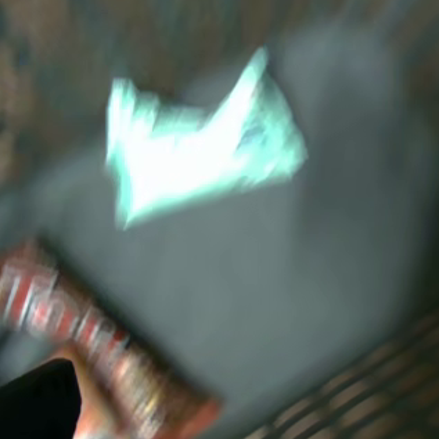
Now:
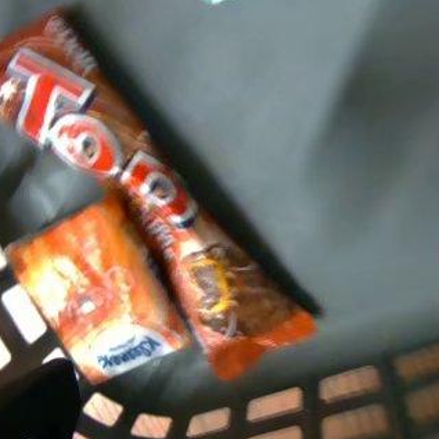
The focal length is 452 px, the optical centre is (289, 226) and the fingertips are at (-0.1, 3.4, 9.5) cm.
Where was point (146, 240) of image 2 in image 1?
[94, 375]
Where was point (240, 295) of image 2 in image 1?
[166, 392]
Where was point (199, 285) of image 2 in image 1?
[135, 392]
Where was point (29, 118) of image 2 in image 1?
[17, 298]
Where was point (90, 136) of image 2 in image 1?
[58, 302]
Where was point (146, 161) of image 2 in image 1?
[94, 313]
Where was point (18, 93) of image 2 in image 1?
[9, 284]
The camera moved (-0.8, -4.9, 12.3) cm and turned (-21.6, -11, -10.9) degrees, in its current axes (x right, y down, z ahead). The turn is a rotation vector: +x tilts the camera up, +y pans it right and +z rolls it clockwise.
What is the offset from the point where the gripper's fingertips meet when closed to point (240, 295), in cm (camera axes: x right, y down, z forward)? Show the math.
Match in image 1: (166, 392)
Lens distortion: small
Without the rotation = (166, 392) rotated by (21.6, 11, 10.9) degrees = (249, 197)
Shift in y = 197 - 295 = -98 px
Pixels from centre = 197 - 226 = -29 px
Depth = (focal length × move down - pixels from centre × move ahead) / shift = (452 × (-4.9) - (-29) × 12.3) / (-98) = (-2214.8 - (-356.7)) / (-98) = -1858.1 / (-98) = 19.0 cm
Right of the camera = (x - centre x) × depth / focal length = (240 - 289) × 19.0 / 452 = -2.1 cm
Down from the camera = (y - centre y) × depth / focal length = (295 - 226) × 19.0 / 452 = 2.9 cm
From the fingertips = (right, down, depth) - fingertips = (-2.1, 2.9, 19.0) - (-0.1, 3.4, 9.5) = (-2.0, -0.5, 9.5) cm
Would closing now pinch that exact spot? no
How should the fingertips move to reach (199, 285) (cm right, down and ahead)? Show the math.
Match in image 1: (135, 392)
Lens distortion: small
Without the rotation = (135, 392) rotated by (21.6, 11, 10.9) degrees = (222, 191)
Shift in y = 191 - 285 = -94 px
Pixels from centre = 191 - 226 = -35 px
Depth = (focal length × move down - pixels from centre × move ahead) / shift = (452 × (-4.9) - (-35) × 12.3) / (-94) = (-2214.8 - (-430.5)) / (-94) = -1784.3 / (-94) = 19.0 cm
Right of the camera = (x - centre x) × depth / focal length = (199 - 289) × 19.0 / 452 = -3.8 cm
Down from the camera = (y - centre y) × depth / focal length = (285 - 226) × 19.0 / 452 = 2.5 cm
From the fingertips = (right, down, depth) - fingertips = (-3.8, 2.5, 19.0) - (-0.1, 3.4, 9.5) = (-3.7, -0.9, 9.5) cm
Would closing now pinch that exact spot? no
